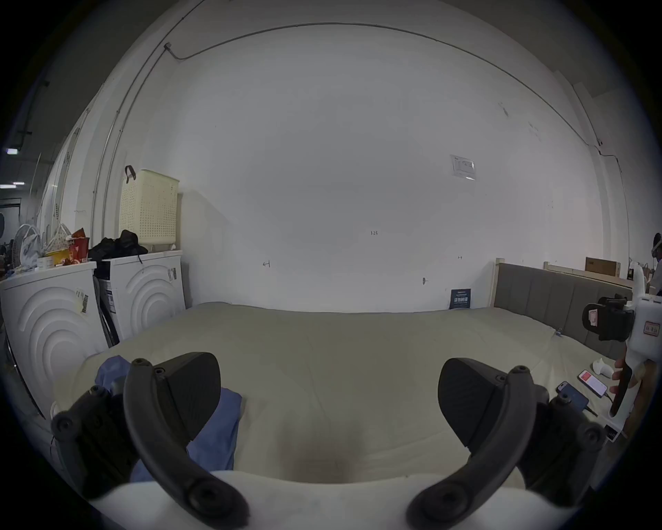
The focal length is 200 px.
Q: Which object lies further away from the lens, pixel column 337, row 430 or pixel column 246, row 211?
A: Pixel column 246, row 211.
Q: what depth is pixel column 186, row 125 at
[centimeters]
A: 102.3 cm.
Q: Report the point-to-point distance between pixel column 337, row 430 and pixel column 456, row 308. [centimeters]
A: 113.0 cm.
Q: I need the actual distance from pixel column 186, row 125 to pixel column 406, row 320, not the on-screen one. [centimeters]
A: 213.6 cm.
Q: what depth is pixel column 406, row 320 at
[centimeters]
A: 96.4 cm.
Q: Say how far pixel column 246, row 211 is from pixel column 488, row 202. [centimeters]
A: 166.6 cm.
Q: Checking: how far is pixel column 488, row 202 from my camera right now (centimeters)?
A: 106.8 cm.
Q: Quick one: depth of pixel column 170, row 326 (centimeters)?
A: 70.9 cm.
